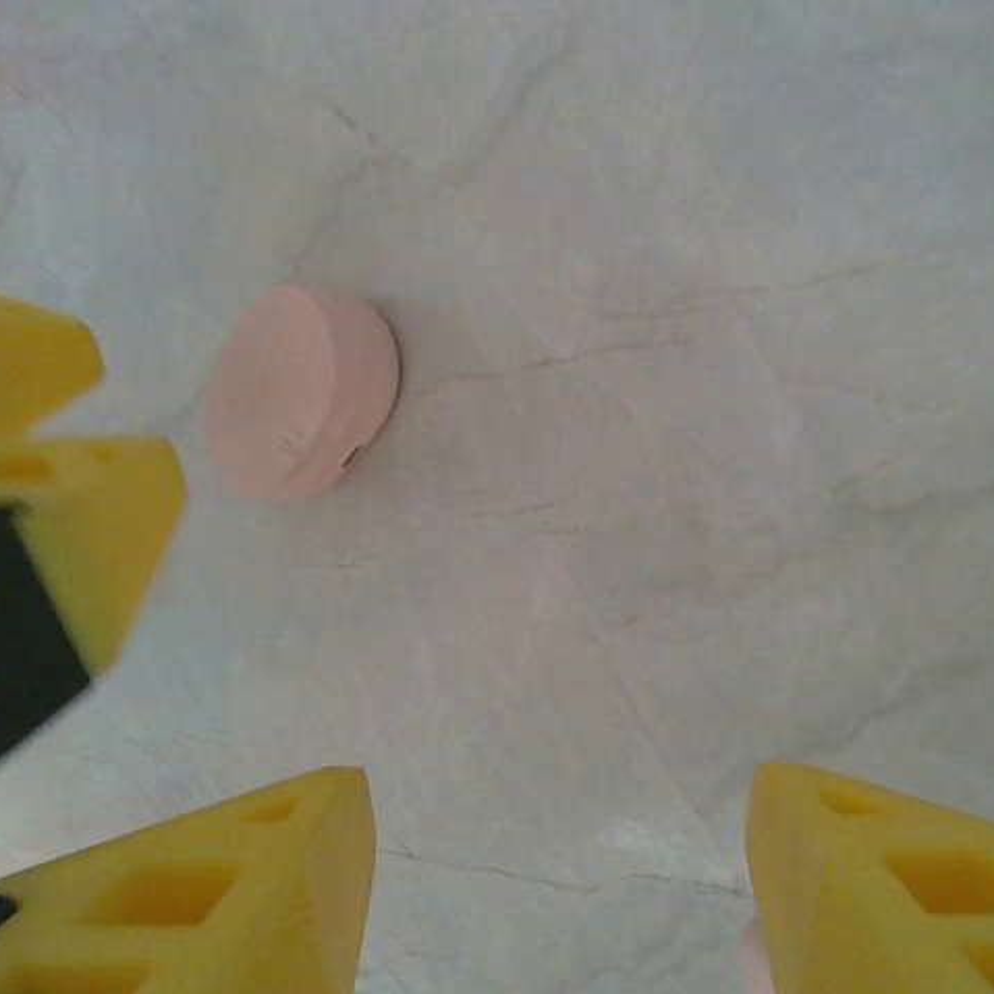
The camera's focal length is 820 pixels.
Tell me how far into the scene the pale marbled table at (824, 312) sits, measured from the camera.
Looking through the camera, the pale marbled table at (824, 312) is about 5.6 inches away.
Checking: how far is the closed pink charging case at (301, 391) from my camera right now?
The distance from the camera to the closed pink charging case at (301, 391) is 7.5 inches.
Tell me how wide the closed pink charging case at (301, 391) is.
The width across the closed pink charging case at (301, 391) works out to 2.3 inches.
